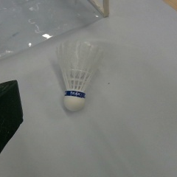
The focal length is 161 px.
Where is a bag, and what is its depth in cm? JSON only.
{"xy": [7, 25], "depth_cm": 26.7}
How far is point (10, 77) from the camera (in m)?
0.226
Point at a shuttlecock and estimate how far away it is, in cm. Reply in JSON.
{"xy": [76, 78], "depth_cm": 19.3}
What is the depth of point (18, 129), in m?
0.195
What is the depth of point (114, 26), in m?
0.278
